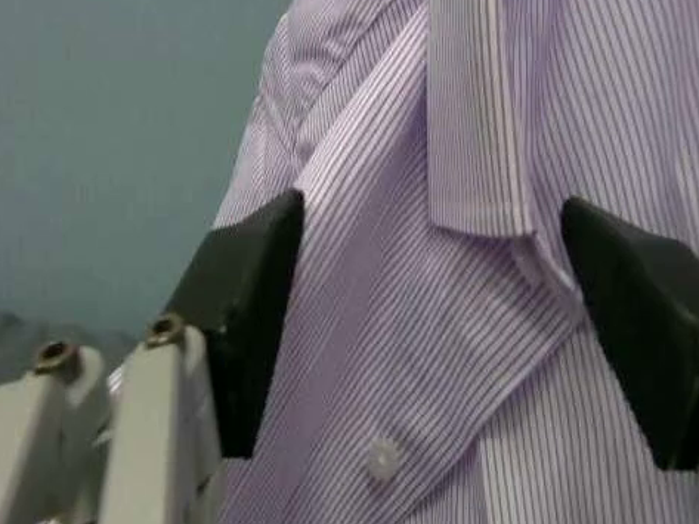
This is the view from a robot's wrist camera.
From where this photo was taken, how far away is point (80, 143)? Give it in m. about 0.507 metres
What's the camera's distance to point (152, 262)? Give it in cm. about 53.6 centimetres
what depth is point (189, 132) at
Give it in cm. about 49.7 centimetres
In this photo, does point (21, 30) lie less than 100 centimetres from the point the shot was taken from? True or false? true
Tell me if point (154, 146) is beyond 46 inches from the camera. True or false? false
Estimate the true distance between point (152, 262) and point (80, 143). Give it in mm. about 114 millimetres
